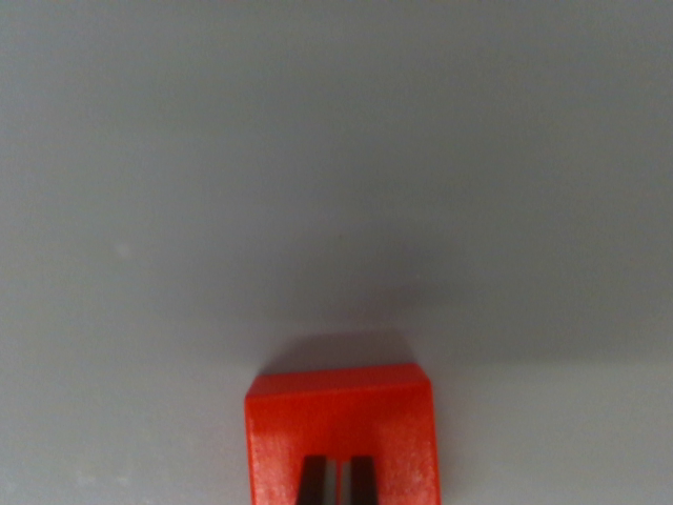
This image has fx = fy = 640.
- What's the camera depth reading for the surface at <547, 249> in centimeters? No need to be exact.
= 17
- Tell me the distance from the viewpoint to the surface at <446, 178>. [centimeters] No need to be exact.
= 17
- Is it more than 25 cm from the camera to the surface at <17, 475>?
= no
